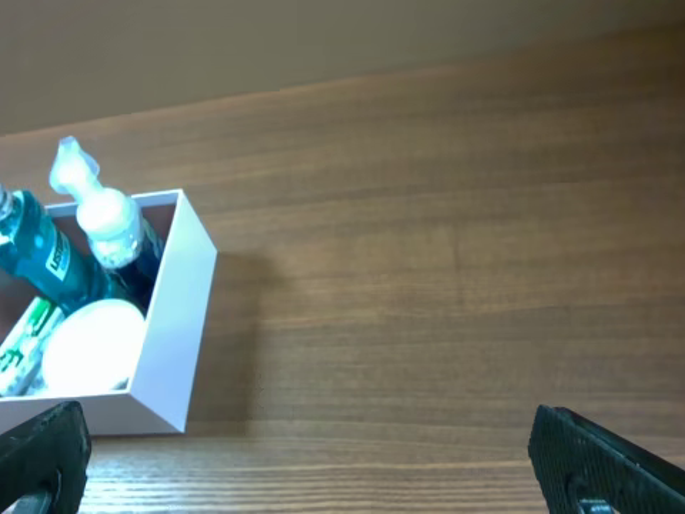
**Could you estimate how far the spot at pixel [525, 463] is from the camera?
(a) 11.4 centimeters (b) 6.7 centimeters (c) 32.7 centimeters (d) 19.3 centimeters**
(c) 32.7 centimeters

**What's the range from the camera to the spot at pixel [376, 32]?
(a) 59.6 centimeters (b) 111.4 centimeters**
(a) 59.6 centimeters

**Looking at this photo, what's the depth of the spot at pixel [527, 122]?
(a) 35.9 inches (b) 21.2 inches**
(b) 21.2 inches

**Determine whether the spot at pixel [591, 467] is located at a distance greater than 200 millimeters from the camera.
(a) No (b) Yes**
(a) No

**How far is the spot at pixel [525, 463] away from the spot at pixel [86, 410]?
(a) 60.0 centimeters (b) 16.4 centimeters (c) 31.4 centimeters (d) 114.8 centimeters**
(c) 31.4 centimeters

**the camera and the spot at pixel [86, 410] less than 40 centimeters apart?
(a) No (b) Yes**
(b) Yes

